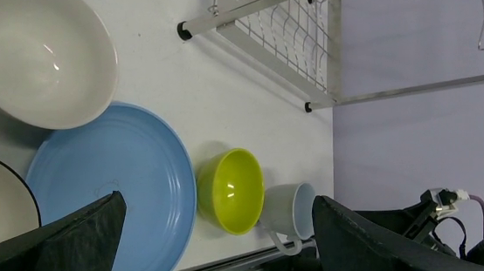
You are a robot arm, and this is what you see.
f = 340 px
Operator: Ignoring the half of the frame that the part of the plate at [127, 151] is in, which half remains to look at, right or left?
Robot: right
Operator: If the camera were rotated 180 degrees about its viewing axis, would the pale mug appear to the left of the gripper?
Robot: yes
